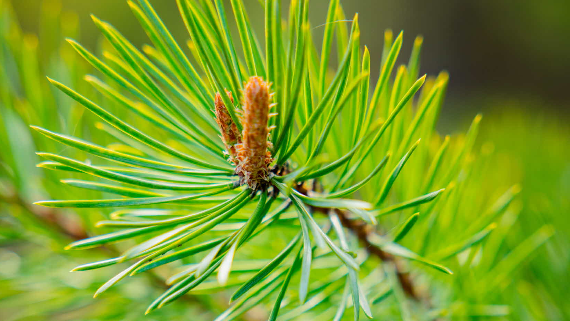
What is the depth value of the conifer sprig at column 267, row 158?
Roughly 0.102 metres
